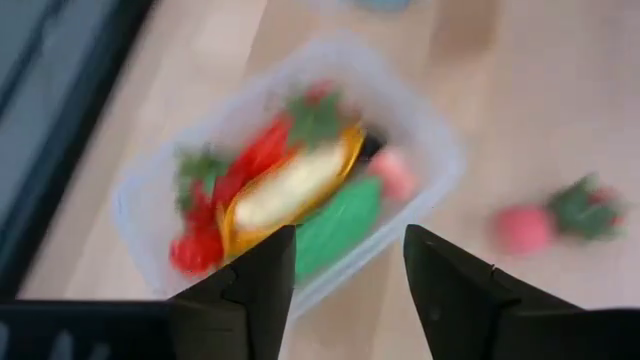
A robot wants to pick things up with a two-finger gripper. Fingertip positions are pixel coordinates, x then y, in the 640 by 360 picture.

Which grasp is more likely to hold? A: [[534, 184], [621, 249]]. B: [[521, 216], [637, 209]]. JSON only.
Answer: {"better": "A", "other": "blocked"}

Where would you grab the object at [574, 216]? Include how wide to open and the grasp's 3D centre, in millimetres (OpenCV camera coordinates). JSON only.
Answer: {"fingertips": [[544, 183], [609, 249]], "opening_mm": 51, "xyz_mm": [157, 20, 199]}

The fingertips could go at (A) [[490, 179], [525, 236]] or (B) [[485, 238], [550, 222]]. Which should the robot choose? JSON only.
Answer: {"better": "B", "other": "finger_hits_object"}

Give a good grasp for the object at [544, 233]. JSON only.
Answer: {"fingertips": [[484, 188], [555, 278]]}

